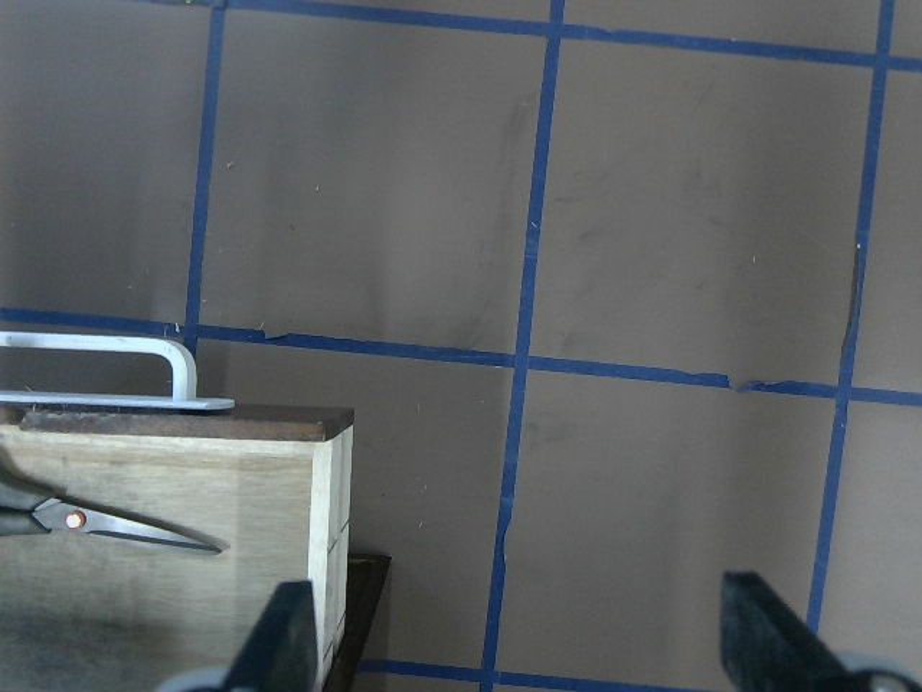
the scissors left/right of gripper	left
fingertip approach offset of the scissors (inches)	8.1
